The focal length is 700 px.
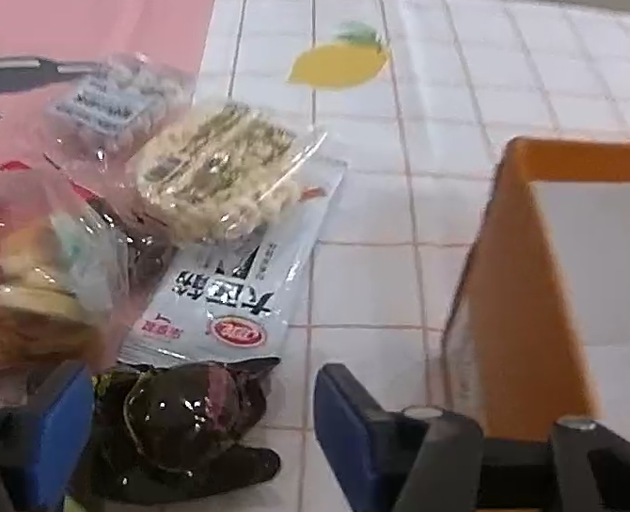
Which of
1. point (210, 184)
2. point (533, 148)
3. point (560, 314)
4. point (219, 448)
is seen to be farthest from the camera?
point (210, 184)

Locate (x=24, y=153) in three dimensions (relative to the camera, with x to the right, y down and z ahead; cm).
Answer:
(-15.4, -5.4, 35.1)

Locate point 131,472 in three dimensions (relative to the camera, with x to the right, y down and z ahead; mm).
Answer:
(-59, 72, 220)

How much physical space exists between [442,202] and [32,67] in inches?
10.47

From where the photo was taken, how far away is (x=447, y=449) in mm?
87

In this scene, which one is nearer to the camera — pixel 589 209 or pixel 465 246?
pixel 589 209

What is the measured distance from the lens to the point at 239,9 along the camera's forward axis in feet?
1.525

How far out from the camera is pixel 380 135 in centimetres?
38.0

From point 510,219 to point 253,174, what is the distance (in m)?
0.136

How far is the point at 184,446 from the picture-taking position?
0.739 ft

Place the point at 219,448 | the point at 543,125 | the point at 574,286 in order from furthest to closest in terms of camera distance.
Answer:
1. the point at 543,125
2. the point at 574,286
3. the point at 219,448

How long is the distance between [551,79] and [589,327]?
211 mm

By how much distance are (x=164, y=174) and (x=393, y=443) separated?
0.234 m

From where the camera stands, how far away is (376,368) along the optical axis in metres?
0.282

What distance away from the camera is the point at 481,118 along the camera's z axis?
396 millimetres

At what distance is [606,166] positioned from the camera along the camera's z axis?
0.678 ft

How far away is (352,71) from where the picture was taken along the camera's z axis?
42.1 centimetres

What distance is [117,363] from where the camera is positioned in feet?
0.890

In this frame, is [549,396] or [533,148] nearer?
[549,396]

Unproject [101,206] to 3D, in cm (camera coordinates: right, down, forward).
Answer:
(-9.4, -2.2, 30.1)

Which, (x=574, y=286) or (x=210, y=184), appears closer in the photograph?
(x=574, y=286)

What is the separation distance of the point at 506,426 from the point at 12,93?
13.37 inches

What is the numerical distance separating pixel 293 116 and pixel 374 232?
0.097m
